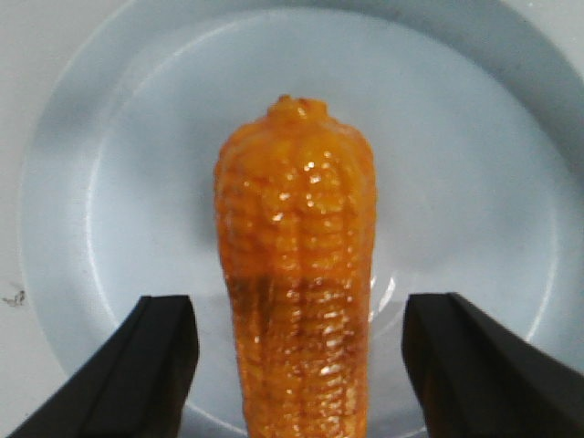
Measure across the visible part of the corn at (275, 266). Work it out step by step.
Actual size ≈ 3.9 cm
Opposite edges: (223, 266), (370, 266)
Size in the image = 370 − 223 = 147 px
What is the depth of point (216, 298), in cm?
16.1
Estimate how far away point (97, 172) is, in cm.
15.0
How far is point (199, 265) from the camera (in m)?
0.16
